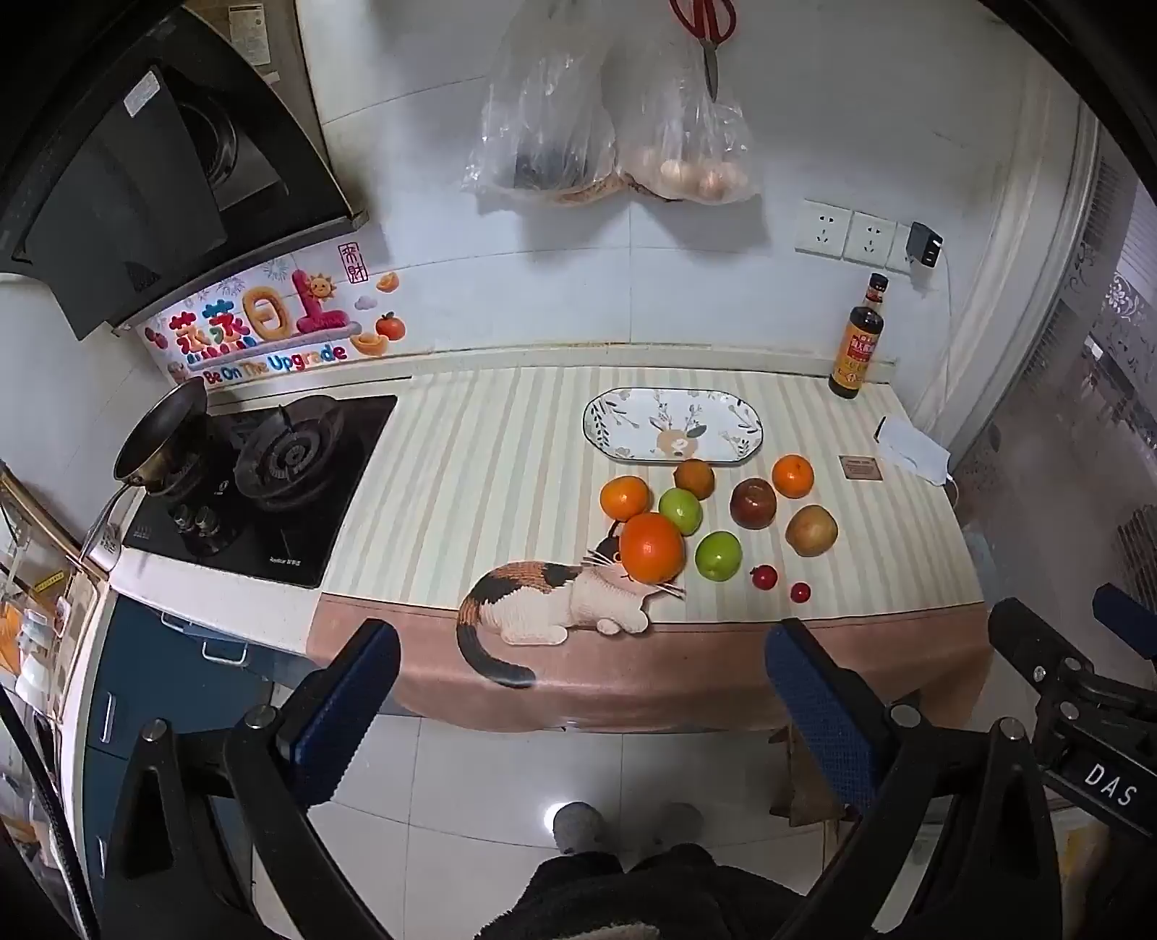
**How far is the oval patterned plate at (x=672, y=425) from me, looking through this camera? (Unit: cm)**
It's about 68.5 cm away.

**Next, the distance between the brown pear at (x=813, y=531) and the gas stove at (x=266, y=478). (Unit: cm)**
The distance is about 88.0 cm.

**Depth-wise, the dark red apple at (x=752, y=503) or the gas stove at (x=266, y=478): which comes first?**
I'd say the dark red apple.

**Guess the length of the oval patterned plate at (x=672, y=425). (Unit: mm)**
I make the oval patterned plate at (x=672, y=425) about 286 mm.

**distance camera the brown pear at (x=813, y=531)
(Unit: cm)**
Roughly 50.7 cm from the viewpoint.

